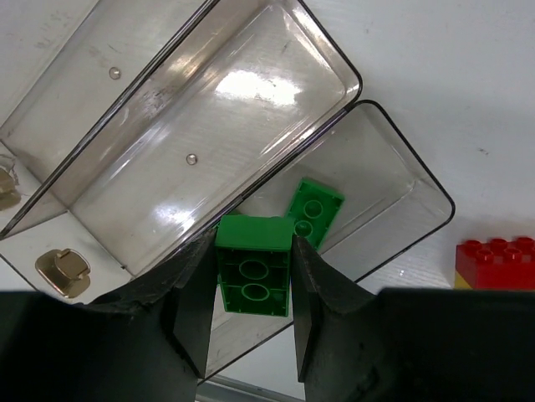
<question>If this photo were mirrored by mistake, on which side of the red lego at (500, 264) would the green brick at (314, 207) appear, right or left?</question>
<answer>right</answer>
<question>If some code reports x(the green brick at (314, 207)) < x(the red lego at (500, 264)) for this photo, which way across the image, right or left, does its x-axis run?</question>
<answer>right</answer>
